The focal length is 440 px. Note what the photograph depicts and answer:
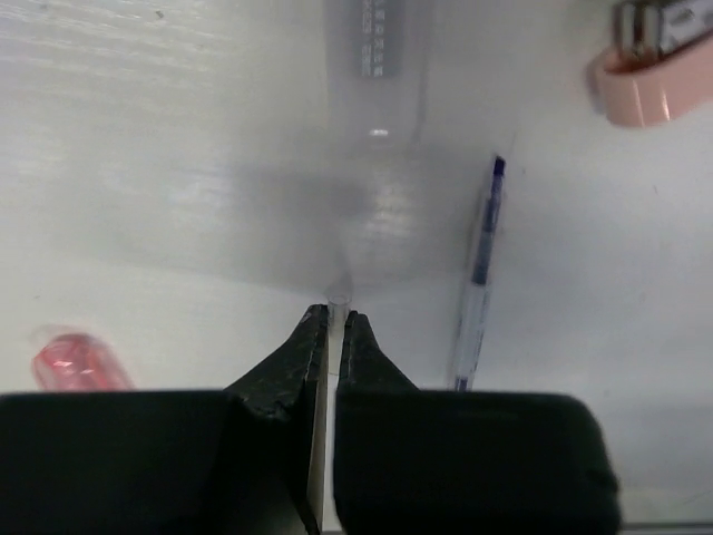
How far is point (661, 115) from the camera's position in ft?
0.36

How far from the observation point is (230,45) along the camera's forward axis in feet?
0.36

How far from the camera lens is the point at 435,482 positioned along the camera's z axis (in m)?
0.03

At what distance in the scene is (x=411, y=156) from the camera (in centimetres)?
13.2

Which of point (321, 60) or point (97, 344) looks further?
point (97, 344)

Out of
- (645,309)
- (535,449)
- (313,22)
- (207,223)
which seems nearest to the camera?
(535,449)

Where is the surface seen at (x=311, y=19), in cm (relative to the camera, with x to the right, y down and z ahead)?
(-1.1, -6.2, 10.7)

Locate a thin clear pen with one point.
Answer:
(337, 299)

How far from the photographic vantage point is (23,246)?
0.435 feet

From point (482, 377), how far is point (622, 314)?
0.06 meters

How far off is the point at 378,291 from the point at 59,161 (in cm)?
10.6

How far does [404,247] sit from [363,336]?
0.04m

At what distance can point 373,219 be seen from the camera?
0.468 feet

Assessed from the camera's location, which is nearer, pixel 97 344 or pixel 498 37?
pixel 498 37

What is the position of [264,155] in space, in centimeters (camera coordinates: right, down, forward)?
(-2.6, -3.3, 12.6)

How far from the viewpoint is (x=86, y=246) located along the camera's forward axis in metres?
0.14

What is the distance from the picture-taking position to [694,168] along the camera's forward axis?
0.15 m

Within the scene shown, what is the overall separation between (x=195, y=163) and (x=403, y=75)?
6.3 centimetres
